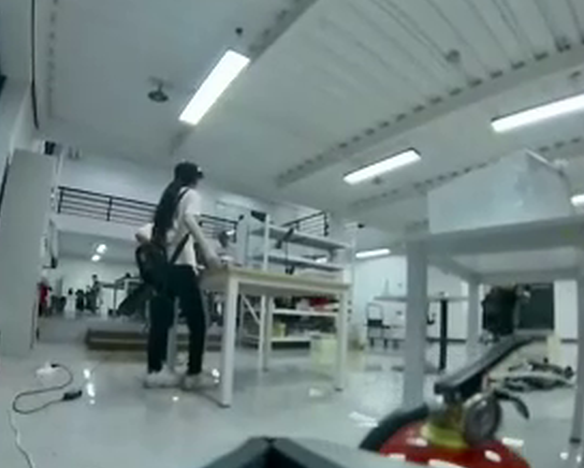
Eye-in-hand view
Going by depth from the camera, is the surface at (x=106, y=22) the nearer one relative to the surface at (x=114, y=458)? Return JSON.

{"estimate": false}

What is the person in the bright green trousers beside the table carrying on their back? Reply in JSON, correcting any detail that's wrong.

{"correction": "the trousers are black, not bright green", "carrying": "a dark backpack"}

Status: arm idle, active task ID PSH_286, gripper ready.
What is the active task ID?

PSH_286

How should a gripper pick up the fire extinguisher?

By the carrying handle, without squeezing the lever.

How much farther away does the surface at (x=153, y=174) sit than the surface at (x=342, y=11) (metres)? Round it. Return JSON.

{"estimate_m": 2.7}

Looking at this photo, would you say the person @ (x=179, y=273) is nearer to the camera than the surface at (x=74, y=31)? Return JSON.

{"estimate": true}

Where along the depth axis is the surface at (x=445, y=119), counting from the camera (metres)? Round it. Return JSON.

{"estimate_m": 3.4}

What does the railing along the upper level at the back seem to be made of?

The railing seems to be made of dark metal.

